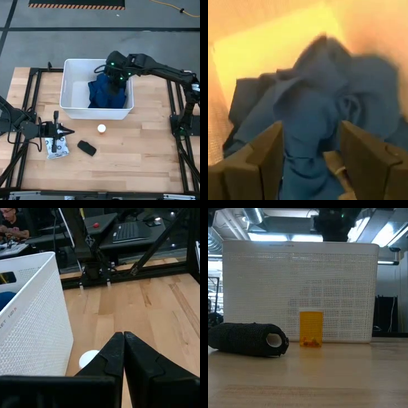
Operator: Ignoring left-right and up-down, how far ahead of the fingers along the gripper's pointing direction is the cloth near 336,95, in cm?
Robot: 10.1 centimeters
Operator: Would you need to slide right to line up with the cloth near 336,95? Reply YES or NO.
Robot: YES
